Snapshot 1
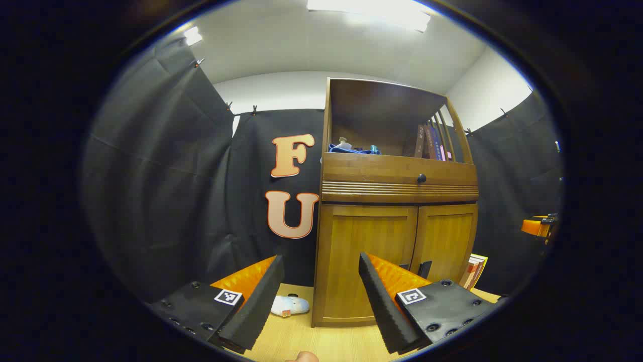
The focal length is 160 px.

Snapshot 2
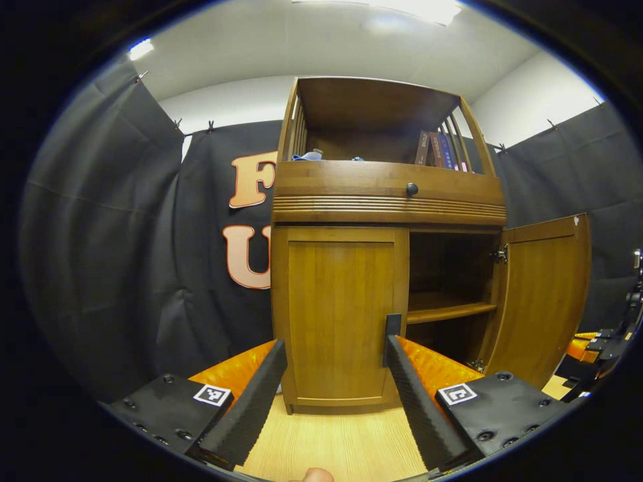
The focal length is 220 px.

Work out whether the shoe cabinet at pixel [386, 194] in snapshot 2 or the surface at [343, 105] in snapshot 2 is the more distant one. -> The surface at [343, 105] in snapshot 2.
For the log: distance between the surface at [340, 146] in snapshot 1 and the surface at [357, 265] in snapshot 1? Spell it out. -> Forty-five centimetres.
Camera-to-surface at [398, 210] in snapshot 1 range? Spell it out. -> Forty centimetres.
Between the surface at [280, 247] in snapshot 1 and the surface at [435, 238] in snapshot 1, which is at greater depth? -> The surface at [280, 247] in snapshot 1.
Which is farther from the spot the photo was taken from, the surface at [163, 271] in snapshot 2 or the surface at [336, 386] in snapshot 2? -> The surface at [163, 271] in snapshot 2.
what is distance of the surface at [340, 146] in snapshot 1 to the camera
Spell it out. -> Fifty-six centimetres.
